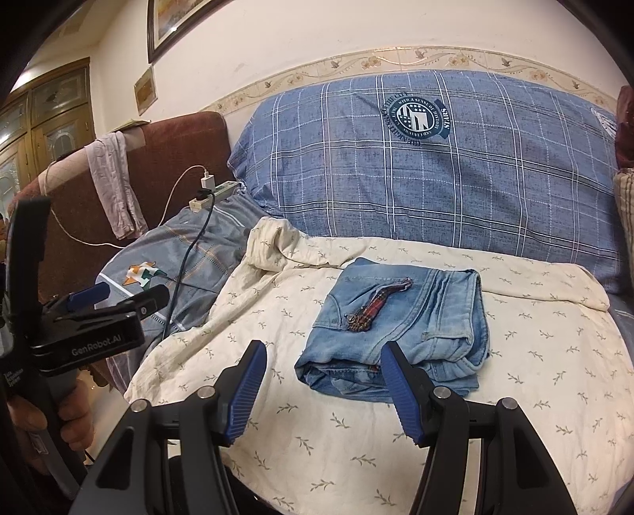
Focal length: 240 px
Q1. Could you estimate how far point (293, 294) is from the camera? (Unit: cm)
A1. It's about 44.8 cm away.

Q2. Where along the depth axis is point (463, 407), counting from the camera? (Unit: cm)
A2. I'd say 6.7 cm.

Q3. Calculate the distance from point (348, 227) to point (463, 407). (Unit: cm)
A3. They're about 52.4 cm apart.

